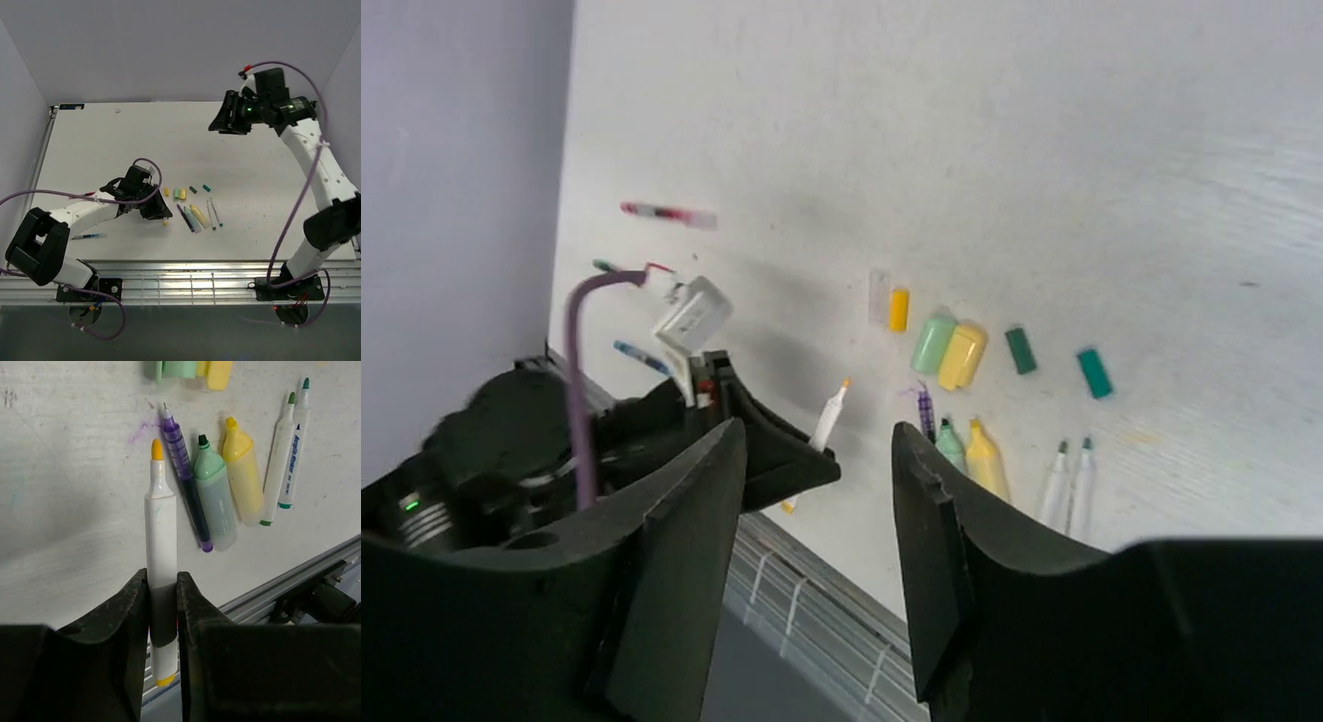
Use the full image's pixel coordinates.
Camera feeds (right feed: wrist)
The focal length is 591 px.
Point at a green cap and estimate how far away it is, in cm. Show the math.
Pixel: (932, 343)
Edge pixels: (921, 374), (944, 313)
Apparent size = sqrt((944 - 921)^2 + (374 - 313)^2) = 65 px
Physical size: about 4.6 cm
Depth = focal length * physical size / apparent size = 591 * 4.6 / 65 = 41.8 cm
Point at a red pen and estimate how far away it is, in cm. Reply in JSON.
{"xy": [670, 213], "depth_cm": 58.4}
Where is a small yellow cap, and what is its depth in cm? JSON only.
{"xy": [898, 309], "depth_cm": 44.3}
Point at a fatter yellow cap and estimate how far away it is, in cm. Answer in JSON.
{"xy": [961, 357], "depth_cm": 40.6}
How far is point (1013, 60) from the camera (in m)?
0.370
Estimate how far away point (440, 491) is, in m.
0.337
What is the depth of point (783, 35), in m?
0.472
